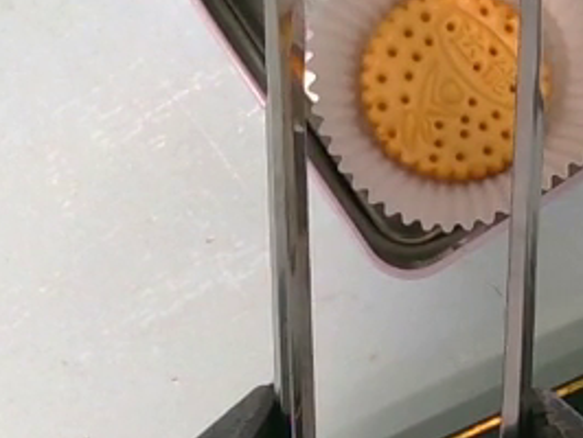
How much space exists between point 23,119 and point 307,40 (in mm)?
85

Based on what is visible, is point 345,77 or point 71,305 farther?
point 71,305

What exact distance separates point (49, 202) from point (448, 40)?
0.12 meters

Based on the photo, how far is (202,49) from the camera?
238mm

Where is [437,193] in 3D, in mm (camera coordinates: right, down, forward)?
(37, -6, 217)

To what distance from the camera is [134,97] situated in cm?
24.3

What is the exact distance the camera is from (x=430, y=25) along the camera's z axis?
0.22 metres

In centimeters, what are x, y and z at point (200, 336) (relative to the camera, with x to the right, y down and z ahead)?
(-2.5, 3.4, 24.9)

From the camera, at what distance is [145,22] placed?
24.0cm

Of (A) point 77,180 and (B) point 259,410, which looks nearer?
(B) point 259,410

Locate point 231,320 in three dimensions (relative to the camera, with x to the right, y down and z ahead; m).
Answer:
(-0.017, 0.029, 0.247)

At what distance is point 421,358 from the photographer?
0.789 ft

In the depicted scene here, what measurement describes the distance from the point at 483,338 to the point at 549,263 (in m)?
0.03

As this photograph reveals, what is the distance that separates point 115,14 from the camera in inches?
9.47

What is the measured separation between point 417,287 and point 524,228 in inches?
1.39

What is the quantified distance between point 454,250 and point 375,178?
27 mm

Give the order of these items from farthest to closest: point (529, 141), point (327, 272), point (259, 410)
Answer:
point (327, 272) → point (529, 141) → point (259, 410)

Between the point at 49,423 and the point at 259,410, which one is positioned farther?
the point at 49,423

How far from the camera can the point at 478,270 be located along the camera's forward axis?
0.771ft

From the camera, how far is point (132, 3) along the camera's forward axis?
0.786ft

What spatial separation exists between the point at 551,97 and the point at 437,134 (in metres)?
0.03

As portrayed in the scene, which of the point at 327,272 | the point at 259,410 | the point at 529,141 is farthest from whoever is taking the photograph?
the point at 327,272

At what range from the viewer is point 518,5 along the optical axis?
213mm
